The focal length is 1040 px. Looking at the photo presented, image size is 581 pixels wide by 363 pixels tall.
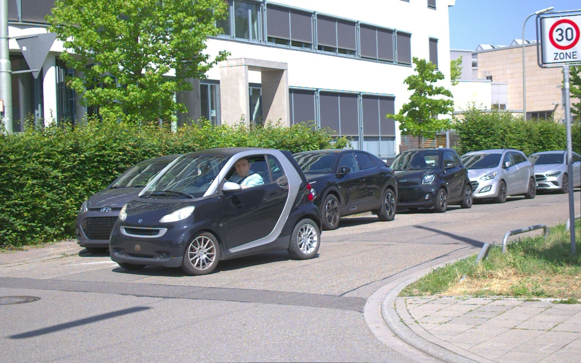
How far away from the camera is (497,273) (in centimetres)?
1049

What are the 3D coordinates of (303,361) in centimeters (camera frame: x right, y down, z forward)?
(10, 123, 701)

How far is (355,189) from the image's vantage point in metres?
19.8

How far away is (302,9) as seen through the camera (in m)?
40.0

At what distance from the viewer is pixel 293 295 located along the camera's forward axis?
32.9 ft

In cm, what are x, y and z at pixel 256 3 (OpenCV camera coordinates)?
(-116, -627, 3748)

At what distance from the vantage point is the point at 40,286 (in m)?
11.3

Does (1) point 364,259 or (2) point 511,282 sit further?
(1) point 364,259

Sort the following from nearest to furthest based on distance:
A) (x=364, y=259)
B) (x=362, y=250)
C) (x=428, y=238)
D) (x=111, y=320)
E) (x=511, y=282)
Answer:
1. (x=111, y=320)
2. (x=511, y=282)
3. (x=364, y=259)
4. (x=362, y=250)
5. (x=428, y=238)

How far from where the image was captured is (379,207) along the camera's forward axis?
23860 mm

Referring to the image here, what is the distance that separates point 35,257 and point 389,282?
19.2ft

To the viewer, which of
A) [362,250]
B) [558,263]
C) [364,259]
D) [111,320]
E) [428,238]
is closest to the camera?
[111,320]

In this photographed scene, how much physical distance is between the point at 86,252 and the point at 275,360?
26.8ft

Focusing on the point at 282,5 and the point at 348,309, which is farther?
the point at 282,5

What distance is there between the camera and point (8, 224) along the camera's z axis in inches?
665

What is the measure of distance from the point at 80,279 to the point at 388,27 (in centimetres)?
3655

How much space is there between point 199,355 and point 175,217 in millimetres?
5664

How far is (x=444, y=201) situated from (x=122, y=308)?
15.5 m

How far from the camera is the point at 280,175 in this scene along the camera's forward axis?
13776 millimetres

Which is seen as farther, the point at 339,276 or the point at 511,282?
the point at 339,276

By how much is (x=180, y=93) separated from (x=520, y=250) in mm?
12705

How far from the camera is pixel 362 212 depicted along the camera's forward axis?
22.1 metres

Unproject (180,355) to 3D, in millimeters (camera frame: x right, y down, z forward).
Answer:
(-763, 1245, 7312)
